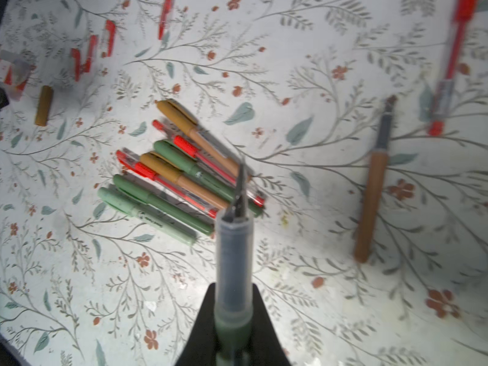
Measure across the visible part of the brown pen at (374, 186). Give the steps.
Actual span ≈ 12.7 cm
Opposite edges: (360, 262), (391, 96)
Apparent span = √((391 - 360)² + (262 - 96)²) = 169 px
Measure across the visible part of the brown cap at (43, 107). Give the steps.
Actual span ≈ 6.0 cm
Opposite edges: (39, 126), (48, 85)
Apparent span = √((48 - 39)² + (126 - 85)²) = 42 px
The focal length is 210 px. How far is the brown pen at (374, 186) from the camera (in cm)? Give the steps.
Distance from the camera = focal length · actual span / apparent span = 210 · 12.7 / 169 = 15.8 cm
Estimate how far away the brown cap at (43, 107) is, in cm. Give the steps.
Distance from the camera = focal length · actual span / apparent span = 210 · 6.0 / 42 = 30.0 cm
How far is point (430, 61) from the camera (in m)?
0.162
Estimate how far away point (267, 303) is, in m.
0.179
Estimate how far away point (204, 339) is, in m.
0.061
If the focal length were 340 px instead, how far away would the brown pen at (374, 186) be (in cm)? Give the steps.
Distance from the camera = focal length · actual span / apparent span = 340 · 12.7 / 169 = 25.6 cm
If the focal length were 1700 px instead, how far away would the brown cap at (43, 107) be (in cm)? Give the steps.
Distance from the camera = focal length · actual span / apparent span = 1700 · 6.0 / 42 = 242.9 cm
